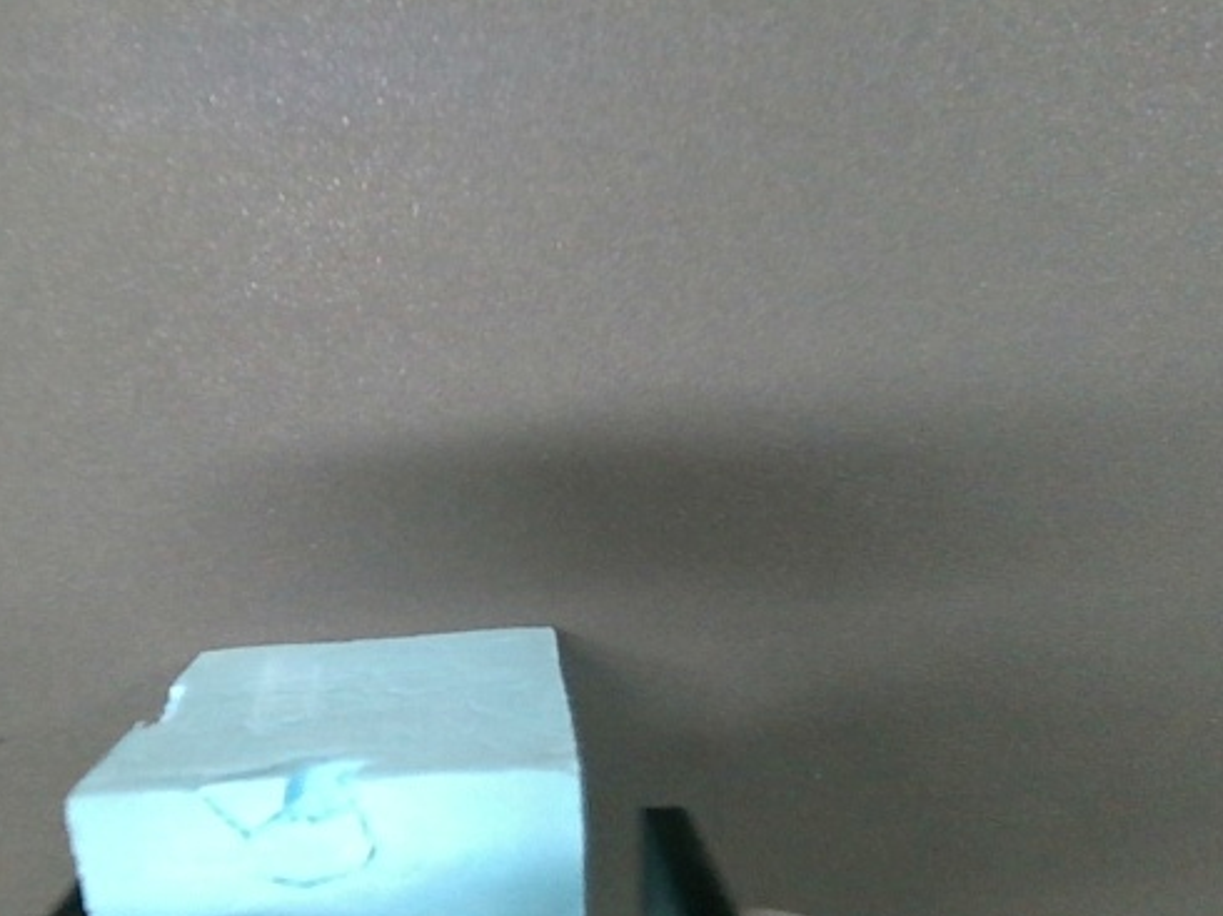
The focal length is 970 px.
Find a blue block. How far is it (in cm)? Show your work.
Position in the image: (330, 859)
Edges: (84, 894), (583, 867)
Size in pixels = √((583 - 84)² + (894 - 867)²) = 500 px
Actual size ≈ 5.7 cm
Distance from the camera = focal length · actual size / size in pixels = 970 · 5.7 / 500 = 11.1 cm
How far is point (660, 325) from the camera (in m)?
0.156
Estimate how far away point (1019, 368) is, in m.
0.156
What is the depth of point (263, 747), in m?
0.118
